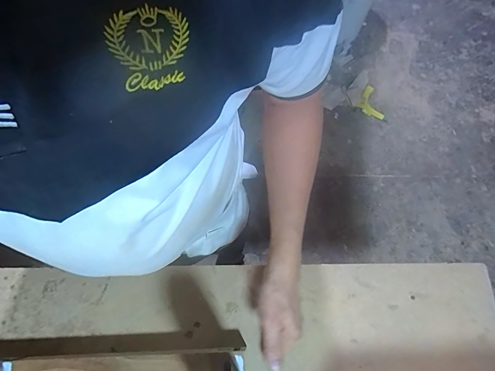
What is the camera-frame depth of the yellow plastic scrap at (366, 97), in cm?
161.5
